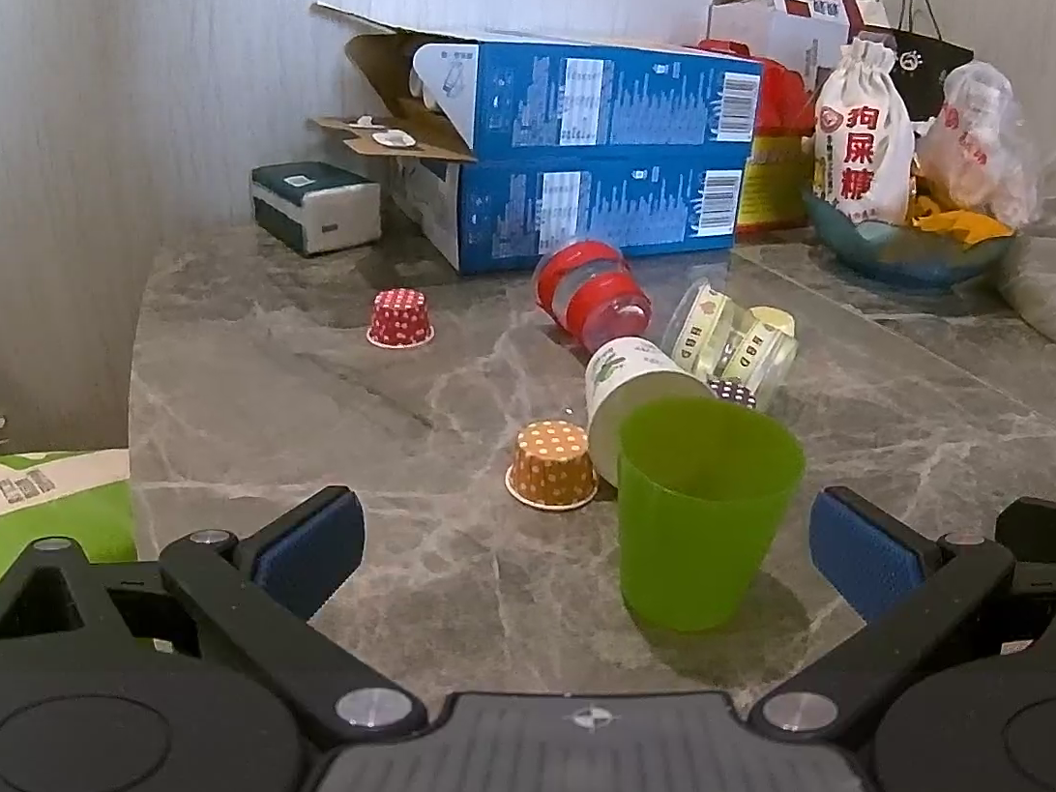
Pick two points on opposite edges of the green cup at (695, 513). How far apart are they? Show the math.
Actual size ≈ 6.5 cm
Edges: (618, 512), (785, 516)
Apparent size = √((785 - 618)² + (516 - 512)²) = 167 px
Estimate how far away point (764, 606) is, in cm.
30.3
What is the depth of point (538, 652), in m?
0.273
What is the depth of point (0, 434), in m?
0.656
